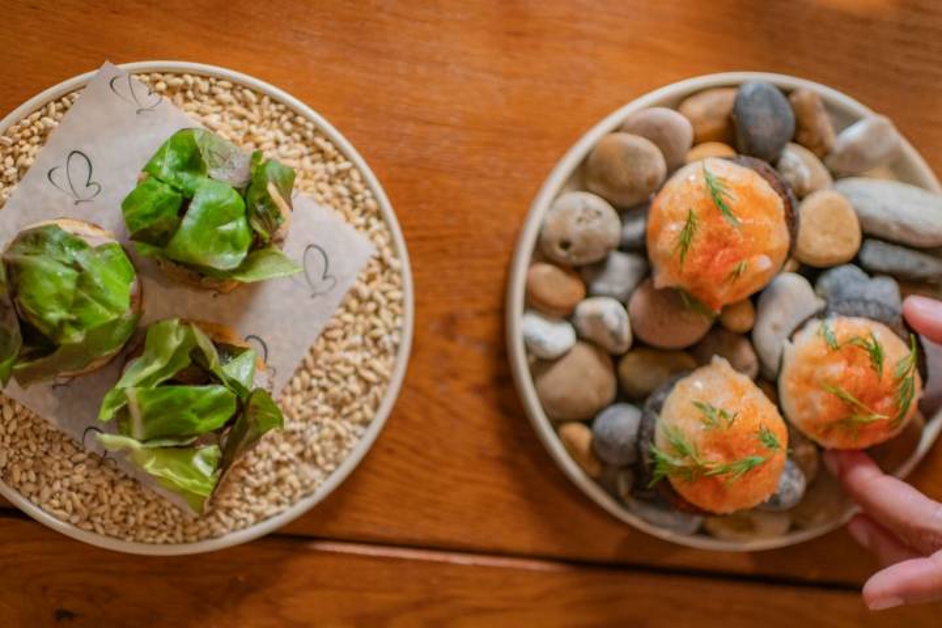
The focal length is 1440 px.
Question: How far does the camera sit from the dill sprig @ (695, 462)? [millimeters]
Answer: 573 mm

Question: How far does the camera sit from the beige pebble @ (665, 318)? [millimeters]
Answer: 590 mm

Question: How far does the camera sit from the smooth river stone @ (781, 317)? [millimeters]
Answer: 598 mm

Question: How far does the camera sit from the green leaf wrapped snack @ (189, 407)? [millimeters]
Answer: 526 mm

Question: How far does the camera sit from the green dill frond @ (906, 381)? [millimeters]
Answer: 582 mm

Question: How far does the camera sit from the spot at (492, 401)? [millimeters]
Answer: 621 mm

